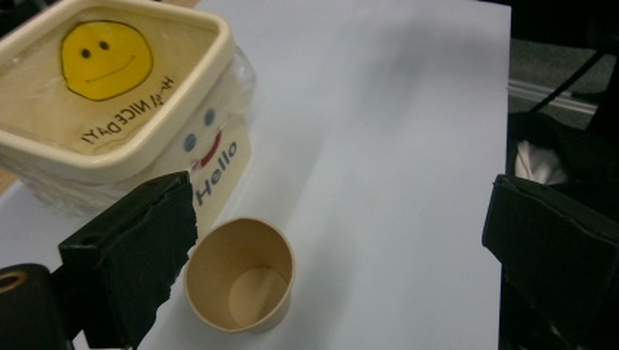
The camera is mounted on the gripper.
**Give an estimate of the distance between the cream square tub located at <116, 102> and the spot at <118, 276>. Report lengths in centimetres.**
roughly 32.2 centimetres

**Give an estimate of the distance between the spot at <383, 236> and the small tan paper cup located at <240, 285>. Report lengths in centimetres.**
roughly 13.9 centimetres

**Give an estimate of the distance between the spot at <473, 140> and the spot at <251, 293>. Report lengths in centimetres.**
roughly 29.3 centimetres

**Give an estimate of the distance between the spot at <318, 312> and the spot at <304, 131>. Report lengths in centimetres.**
roughly 20.2 centimetres

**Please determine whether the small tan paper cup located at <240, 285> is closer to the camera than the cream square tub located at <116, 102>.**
yes

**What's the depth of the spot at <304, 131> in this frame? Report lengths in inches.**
roughly 14.9 inches

